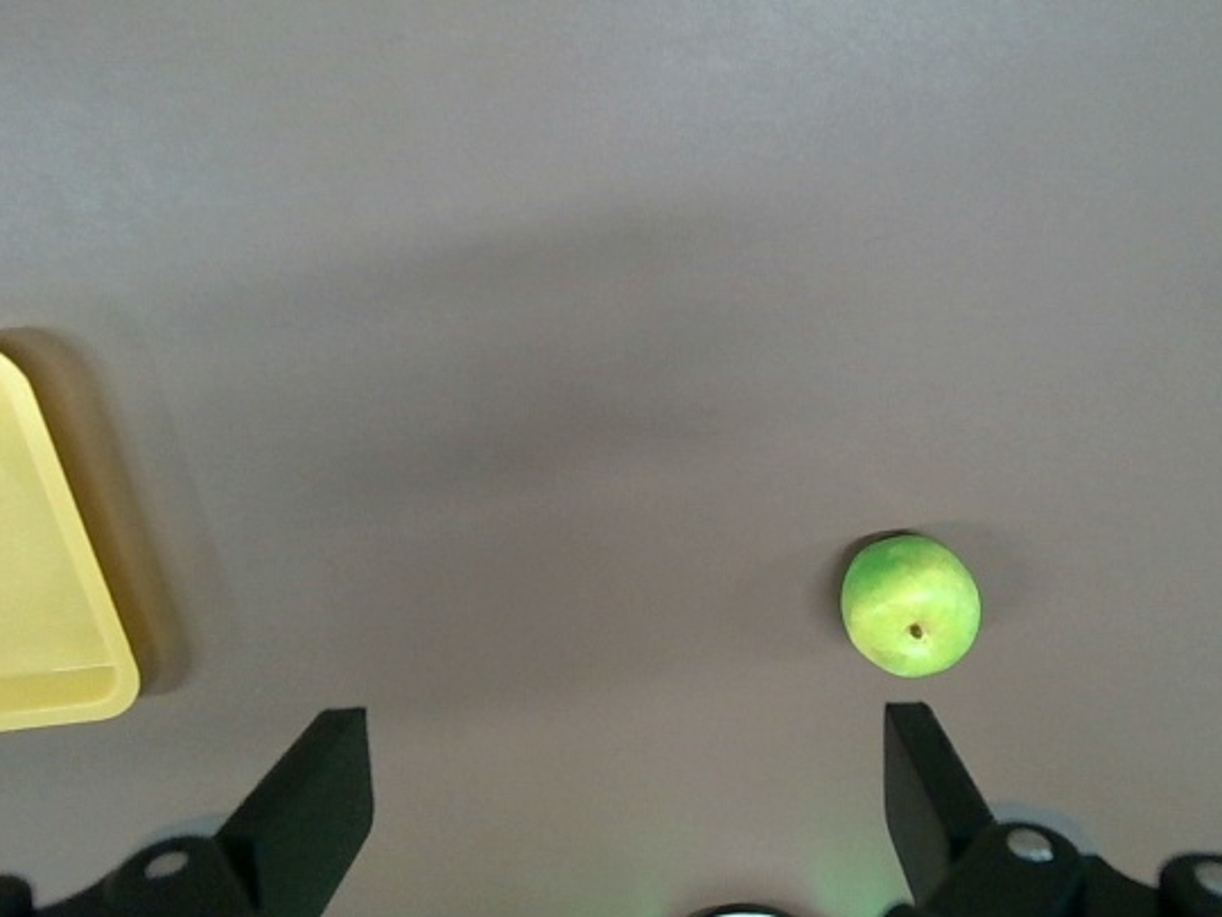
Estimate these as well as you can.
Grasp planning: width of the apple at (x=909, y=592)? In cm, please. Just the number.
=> 8
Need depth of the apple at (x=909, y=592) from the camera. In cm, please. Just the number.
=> 51
